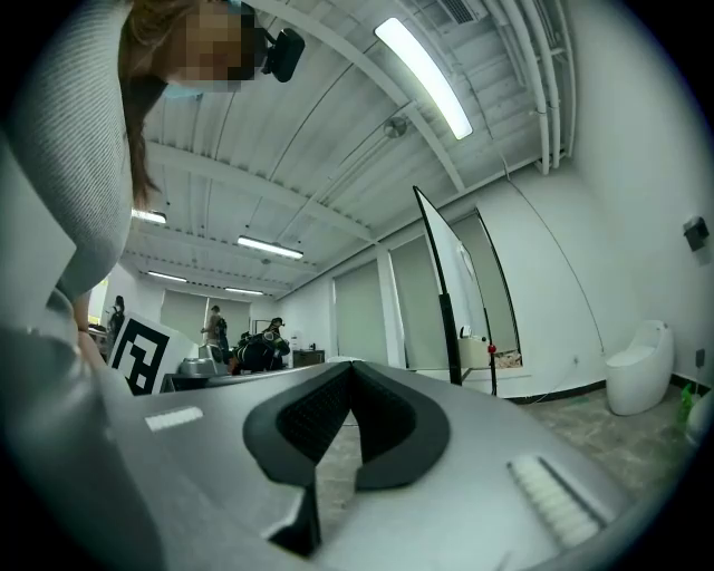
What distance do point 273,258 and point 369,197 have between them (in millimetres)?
2296

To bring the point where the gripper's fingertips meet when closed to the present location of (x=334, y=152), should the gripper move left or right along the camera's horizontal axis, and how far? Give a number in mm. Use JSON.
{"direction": "left", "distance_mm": 216}

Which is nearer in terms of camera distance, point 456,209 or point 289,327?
point 456,209

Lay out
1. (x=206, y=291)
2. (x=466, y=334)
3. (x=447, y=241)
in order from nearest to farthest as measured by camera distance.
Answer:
(x=466, y=334)
(x=447, y=241)
(x=206, y=291)

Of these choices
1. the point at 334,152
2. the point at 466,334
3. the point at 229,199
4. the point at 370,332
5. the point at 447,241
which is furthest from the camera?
the point at 370,332

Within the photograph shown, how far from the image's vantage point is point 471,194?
185.3 cm

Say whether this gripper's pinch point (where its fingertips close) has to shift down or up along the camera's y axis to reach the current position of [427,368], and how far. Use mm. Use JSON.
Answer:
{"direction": "down", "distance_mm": 1178}

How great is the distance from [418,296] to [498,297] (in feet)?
3.503

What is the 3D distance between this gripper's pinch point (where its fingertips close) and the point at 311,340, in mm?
4160

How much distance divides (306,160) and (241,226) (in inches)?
63.10

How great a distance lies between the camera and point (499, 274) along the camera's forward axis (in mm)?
1615

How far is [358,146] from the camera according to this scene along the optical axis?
1.281 meters

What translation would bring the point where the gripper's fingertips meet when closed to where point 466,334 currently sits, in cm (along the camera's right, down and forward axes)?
(36.7, 12.1, 37.1)

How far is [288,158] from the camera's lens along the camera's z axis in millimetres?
1464

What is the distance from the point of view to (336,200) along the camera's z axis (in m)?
2.126

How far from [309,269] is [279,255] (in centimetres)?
76.1

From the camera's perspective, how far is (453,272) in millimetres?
688

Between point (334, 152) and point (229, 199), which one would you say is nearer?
point (334, 152)

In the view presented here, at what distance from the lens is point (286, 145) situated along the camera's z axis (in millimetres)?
1318

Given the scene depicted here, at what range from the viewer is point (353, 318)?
327.8 centimetres

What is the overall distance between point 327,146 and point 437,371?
9.566 feet

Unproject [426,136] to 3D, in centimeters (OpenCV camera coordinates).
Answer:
(63.8, -130.4, 118.5)

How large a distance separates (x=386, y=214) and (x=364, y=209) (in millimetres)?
377

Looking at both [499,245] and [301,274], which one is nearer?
[499,245]

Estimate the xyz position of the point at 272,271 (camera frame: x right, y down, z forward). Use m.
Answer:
(-2.145, -0.231, 4.080)

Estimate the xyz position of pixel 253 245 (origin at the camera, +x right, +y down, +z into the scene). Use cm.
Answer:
(-155.3, -52.6, 230.9)

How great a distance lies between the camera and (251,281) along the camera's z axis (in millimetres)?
4290
